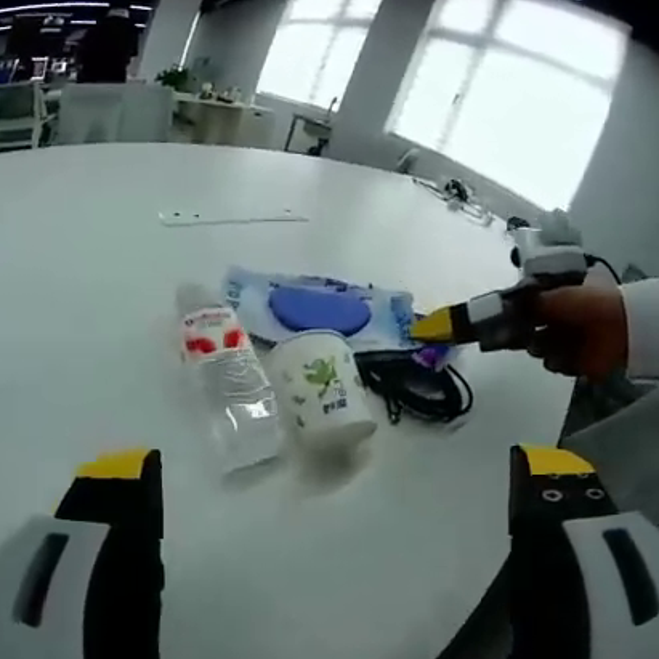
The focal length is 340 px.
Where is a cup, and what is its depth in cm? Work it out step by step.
Position in the image: (311, 367)
Opposite edges: (300, 332), (338, 448)
Size in the image = √((338 - 300)² + (448 - 332)²) = 122 px
Physical size ≈ 9.3 cm
Depth = focal length × physical size / size in the image = 340 × 9.3 / 122 = 25.9 cm
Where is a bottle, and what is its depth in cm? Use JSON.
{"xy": [218, 351], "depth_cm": 22.8}
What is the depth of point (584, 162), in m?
1.727
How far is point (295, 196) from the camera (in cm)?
75.6
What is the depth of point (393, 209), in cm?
95.9
